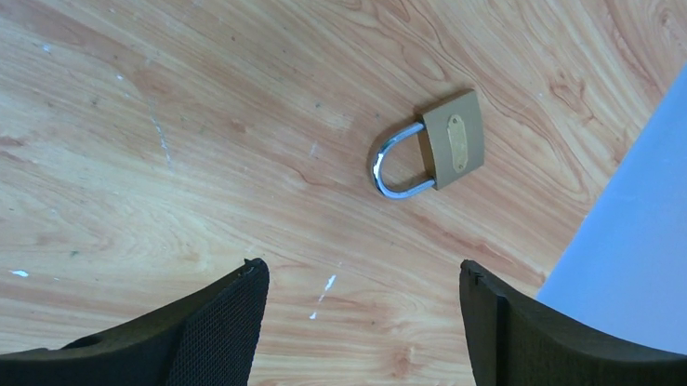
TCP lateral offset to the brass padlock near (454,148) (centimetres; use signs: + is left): -6
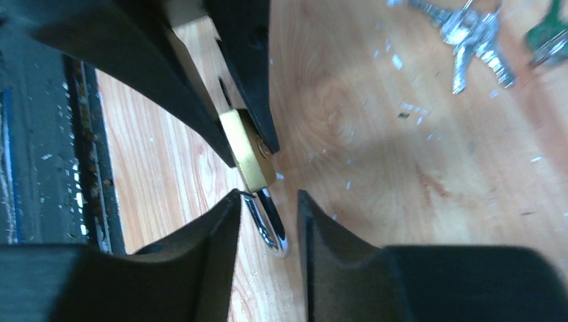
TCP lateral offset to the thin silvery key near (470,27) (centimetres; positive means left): -11
